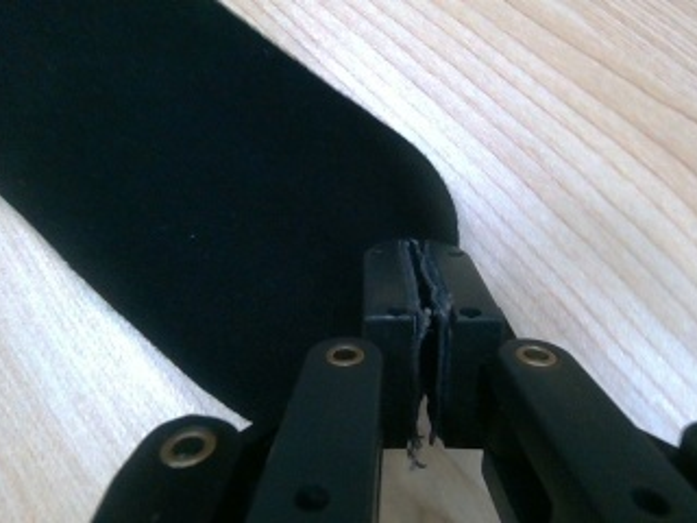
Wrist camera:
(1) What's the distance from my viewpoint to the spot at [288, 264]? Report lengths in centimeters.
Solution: About 9.9 centimeters.
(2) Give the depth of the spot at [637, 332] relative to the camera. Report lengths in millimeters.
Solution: About 112 millimeters.
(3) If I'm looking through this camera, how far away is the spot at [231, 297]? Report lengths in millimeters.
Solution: About 97 millimeters.
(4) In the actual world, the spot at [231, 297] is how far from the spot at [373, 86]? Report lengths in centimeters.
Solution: About 7.7 centimeters.
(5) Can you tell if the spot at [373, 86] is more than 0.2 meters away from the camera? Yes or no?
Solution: No.
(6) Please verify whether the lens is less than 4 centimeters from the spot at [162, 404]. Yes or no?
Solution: No.
